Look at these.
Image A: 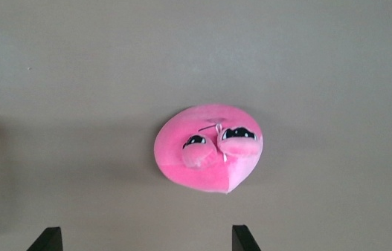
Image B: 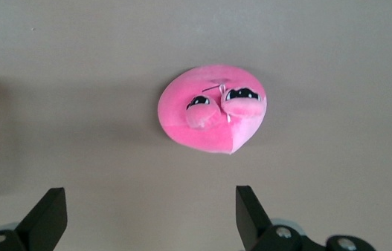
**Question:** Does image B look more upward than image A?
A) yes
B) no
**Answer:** B

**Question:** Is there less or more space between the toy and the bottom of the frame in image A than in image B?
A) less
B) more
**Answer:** A

